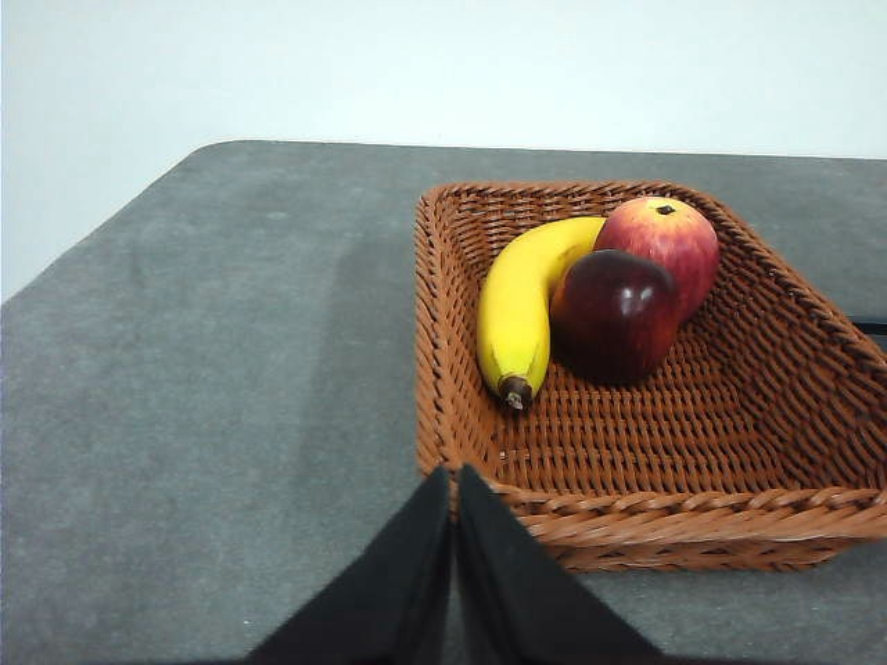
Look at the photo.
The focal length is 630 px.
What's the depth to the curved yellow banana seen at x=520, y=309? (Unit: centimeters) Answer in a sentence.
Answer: From the viewpoint of this photo, the curved yellow banana seen at x=520, y=309 is 31.3 cm away.
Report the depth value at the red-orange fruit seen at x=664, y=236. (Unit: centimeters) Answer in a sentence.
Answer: Seen from the camera, the red-orange fruit seen at x=664, y=236 lies at a depth of 34.0 cm.
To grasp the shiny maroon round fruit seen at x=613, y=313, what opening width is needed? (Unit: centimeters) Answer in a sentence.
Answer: A gripper closing on the shiny maroon round fruit seen at x=613, y=313 needs an opening of about 6.1 cm.
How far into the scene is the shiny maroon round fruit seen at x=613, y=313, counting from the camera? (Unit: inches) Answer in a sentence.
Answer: The depth of the shiny maroon round fruit seen at x=613, y=313 is 11.9 in.
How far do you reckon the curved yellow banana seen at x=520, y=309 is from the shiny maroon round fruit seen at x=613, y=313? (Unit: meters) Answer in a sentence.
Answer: Taking depth into account, the curved yellow banana seen at x=520, y=309 and the shiny maroon round fruit seen at x=613, y=313 are 0.045 m apart.
